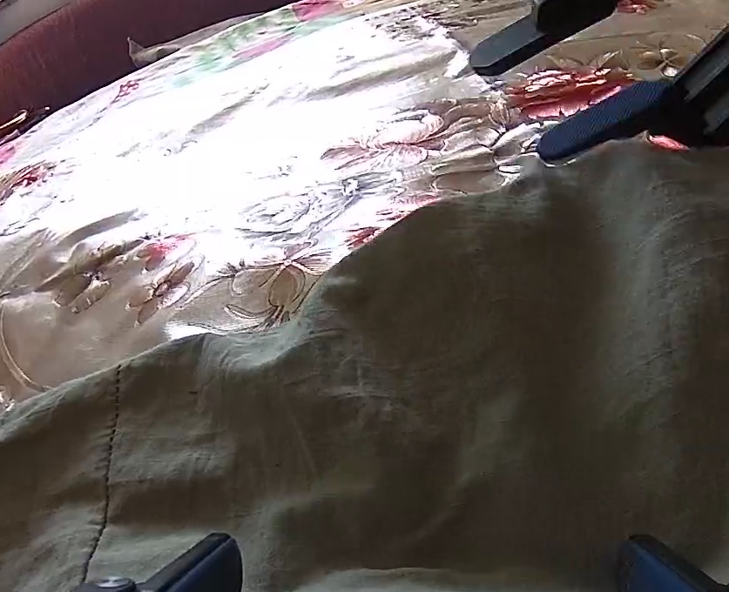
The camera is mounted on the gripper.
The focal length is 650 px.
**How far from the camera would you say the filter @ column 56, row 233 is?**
I don't see any filter in this image.

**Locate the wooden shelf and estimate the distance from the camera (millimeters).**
I can't see the wooden shelf here.

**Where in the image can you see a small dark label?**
I don't see the small dark label anywhere in the frame.

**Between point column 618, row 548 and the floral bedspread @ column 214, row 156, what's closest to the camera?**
point column 618, row 548

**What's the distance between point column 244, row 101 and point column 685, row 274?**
521 millimeters

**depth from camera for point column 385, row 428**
160 millimeters

